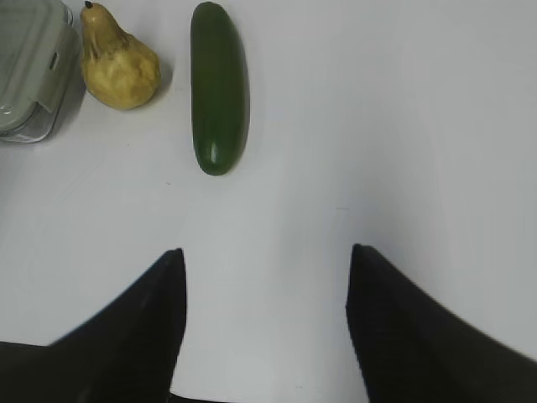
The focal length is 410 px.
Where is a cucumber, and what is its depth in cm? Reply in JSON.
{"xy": [219, 84], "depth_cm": 35.0}
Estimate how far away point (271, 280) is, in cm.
32.6
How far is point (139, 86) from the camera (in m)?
0.357
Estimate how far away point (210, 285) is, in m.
0.329
